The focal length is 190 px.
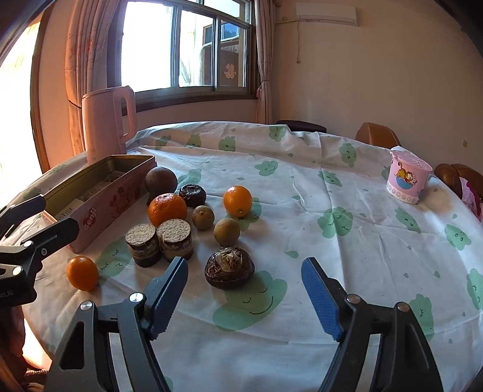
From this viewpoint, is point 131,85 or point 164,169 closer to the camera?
point 164,169

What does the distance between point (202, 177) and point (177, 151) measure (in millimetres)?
173

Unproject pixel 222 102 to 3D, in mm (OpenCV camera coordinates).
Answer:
(-197, -981, 1790)

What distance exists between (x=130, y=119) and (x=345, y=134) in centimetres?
243.2

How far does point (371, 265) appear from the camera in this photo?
0.16 meters

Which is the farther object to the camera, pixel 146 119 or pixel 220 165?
pixel 146 119

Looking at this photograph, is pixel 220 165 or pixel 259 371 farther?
pixel 220 165

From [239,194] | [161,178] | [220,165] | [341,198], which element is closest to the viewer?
[239,194]

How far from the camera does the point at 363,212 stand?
239 millimetres

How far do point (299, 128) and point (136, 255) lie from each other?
6.565 ft

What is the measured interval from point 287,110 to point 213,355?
273.7cm

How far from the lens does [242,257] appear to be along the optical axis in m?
0.15

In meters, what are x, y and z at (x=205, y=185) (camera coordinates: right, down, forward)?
(-0.058, -0.017, 0.298)

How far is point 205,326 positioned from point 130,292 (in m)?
0.07

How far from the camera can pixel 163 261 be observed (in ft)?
0.54

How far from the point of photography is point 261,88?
2.12 metres

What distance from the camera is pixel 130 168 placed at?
1.091 ft

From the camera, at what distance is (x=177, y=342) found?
98 millimetres

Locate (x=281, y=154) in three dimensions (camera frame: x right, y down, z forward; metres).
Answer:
(0.089, -0.095, 0.410)

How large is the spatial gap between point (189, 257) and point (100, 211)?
13.9cm

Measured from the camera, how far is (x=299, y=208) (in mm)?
247

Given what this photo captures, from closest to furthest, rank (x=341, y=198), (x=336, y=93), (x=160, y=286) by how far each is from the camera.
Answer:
1. (x=160, y=286)
2. (x=341, y=198)
3. (x=336, y=93)

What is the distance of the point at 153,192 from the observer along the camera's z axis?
0.805 ft
